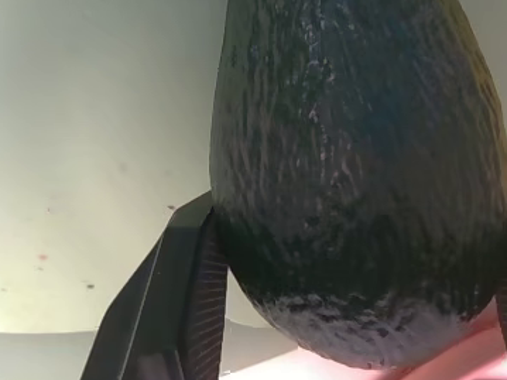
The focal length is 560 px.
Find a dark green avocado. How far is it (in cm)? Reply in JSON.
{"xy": [363, 182], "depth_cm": 8.7}
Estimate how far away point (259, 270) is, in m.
0.10
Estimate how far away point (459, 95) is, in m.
0.09
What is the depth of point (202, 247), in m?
0.10
